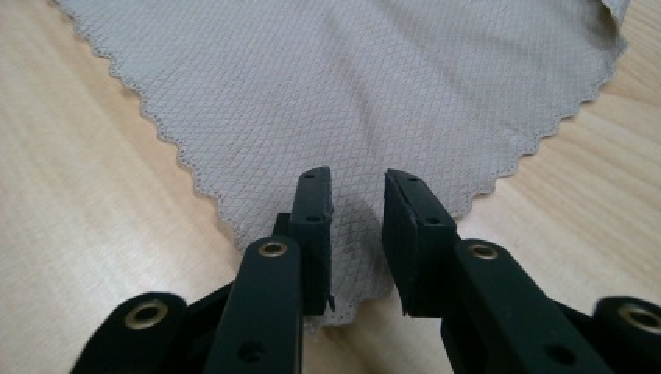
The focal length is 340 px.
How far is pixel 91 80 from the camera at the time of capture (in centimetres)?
13.5

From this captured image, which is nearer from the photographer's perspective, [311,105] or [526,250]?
[526,250]

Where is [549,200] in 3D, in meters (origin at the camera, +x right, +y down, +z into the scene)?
(0.078, 0.005, 0.120)

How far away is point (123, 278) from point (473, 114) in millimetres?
137

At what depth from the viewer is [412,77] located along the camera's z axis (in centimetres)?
14.1

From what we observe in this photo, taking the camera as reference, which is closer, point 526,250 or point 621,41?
point 526,250

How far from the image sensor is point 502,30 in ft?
0.515

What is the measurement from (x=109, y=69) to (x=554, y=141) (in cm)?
18.0

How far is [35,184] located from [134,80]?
0.171 feet

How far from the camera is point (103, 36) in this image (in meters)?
0.145

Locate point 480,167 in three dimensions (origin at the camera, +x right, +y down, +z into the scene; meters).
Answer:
(0.056, -0.007, 0.124)

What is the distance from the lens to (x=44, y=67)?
0.448ft

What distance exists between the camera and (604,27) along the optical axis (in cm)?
16.1

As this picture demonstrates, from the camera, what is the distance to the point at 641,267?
0.362ft

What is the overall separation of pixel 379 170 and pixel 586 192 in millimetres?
76

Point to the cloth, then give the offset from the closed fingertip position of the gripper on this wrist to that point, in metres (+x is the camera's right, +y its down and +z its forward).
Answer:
(351, 77), offset (0.000, -0.051, 0.025)

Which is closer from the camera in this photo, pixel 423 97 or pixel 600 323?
pixel 600 323

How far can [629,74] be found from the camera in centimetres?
14.8
